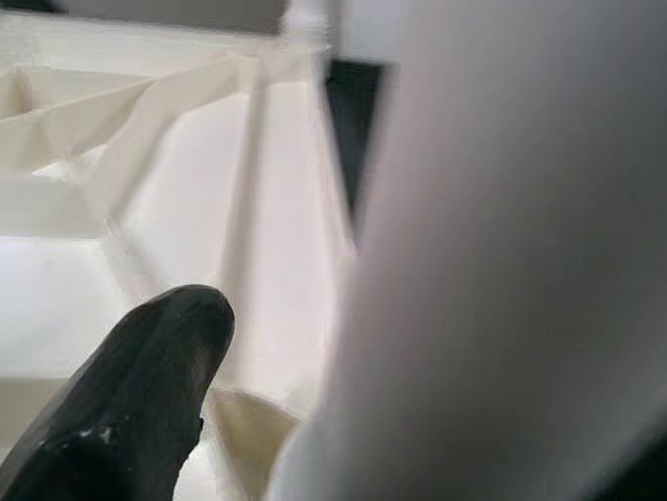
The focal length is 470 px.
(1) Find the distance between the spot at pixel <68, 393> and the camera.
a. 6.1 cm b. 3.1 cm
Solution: a
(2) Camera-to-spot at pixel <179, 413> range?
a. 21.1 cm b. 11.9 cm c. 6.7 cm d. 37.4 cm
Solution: c
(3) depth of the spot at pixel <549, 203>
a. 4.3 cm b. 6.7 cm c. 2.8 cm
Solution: a
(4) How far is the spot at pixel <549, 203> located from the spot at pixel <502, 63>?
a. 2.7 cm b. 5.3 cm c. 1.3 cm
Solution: c
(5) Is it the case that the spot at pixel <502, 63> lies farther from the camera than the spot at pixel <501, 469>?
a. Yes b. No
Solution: b
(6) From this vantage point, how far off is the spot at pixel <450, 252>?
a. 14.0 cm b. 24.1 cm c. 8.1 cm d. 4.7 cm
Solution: d
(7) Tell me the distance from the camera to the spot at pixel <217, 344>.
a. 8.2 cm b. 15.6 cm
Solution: a
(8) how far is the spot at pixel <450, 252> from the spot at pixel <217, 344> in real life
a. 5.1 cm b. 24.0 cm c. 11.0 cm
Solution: a
